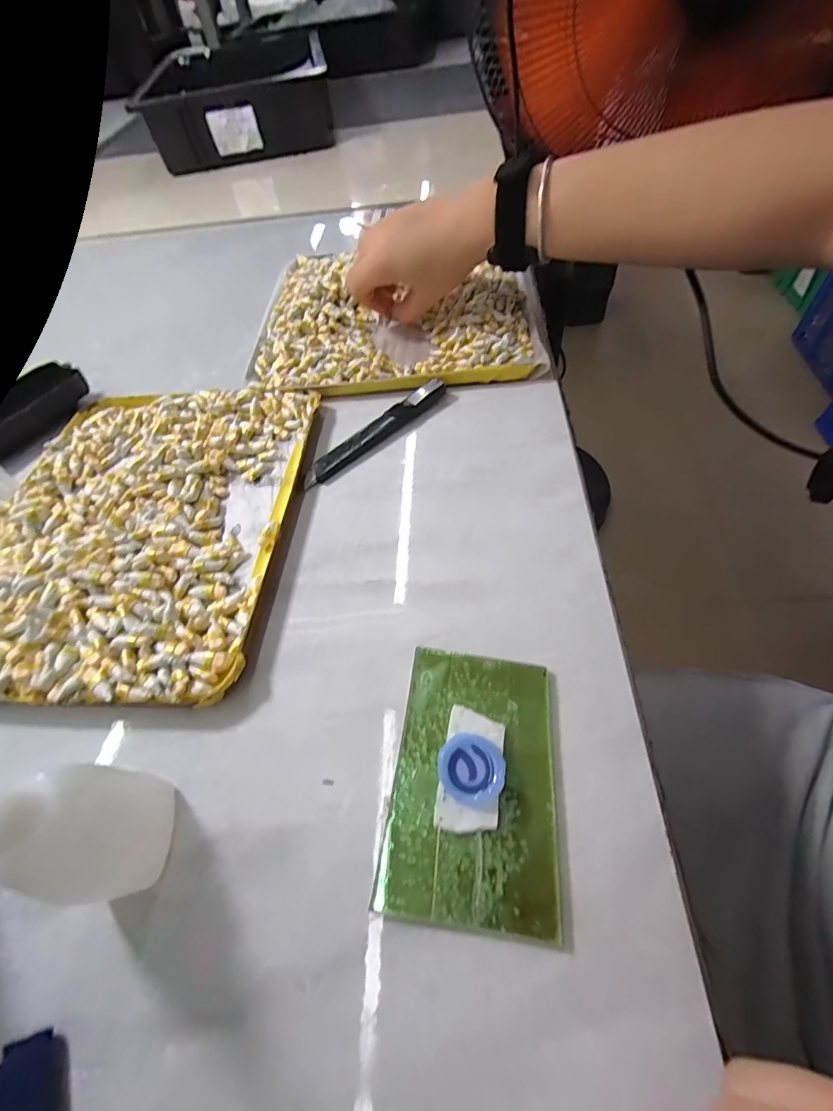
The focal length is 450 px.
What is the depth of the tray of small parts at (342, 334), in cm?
40.1
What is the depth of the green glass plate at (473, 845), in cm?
19.0
